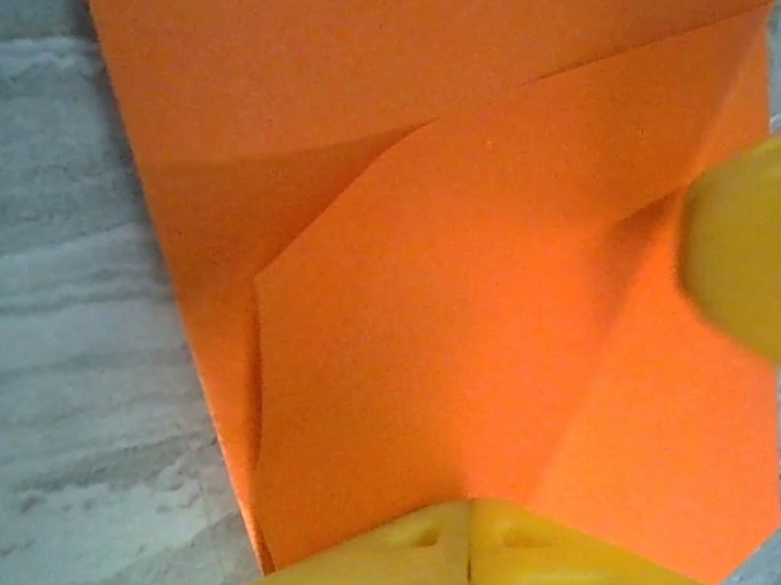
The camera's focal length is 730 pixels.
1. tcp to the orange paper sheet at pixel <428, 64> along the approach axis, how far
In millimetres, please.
12 mm
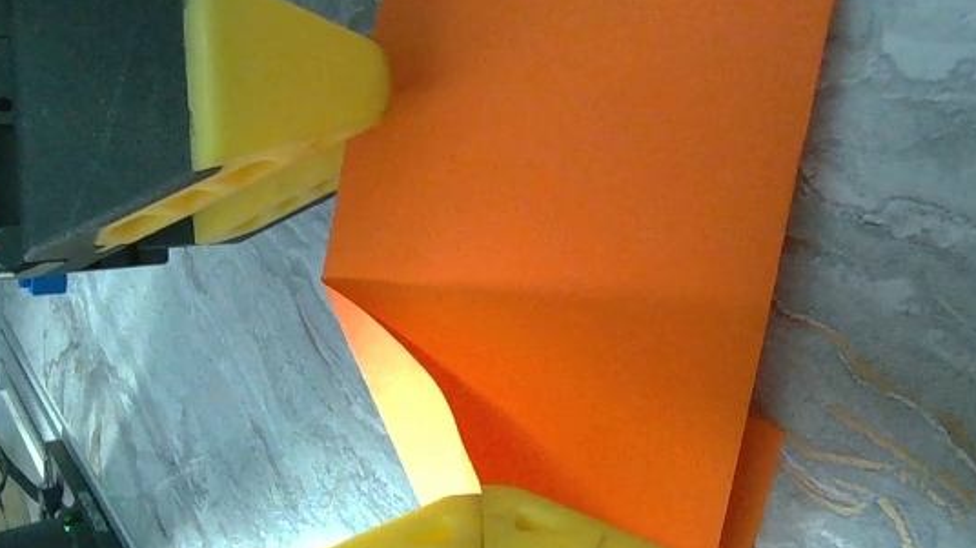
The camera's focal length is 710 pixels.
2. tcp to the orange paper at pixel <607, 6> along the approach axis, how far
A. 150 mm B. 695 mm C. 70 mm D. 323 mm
C.
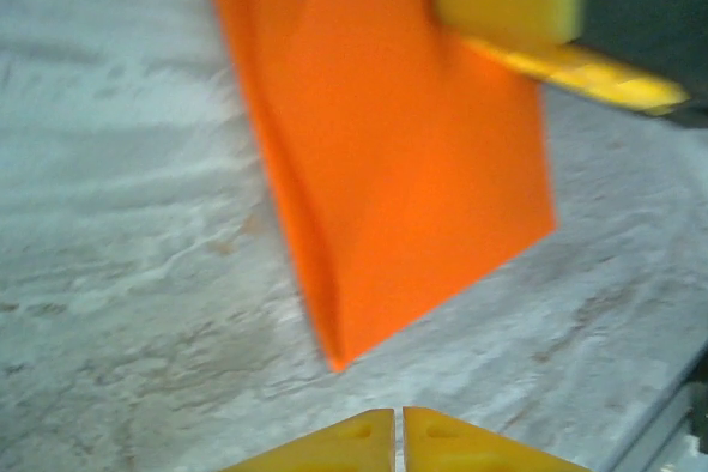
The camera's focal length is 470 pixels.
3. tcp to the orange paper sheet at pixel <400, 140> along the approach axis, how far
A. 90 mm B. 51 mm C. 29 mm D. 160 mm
B.
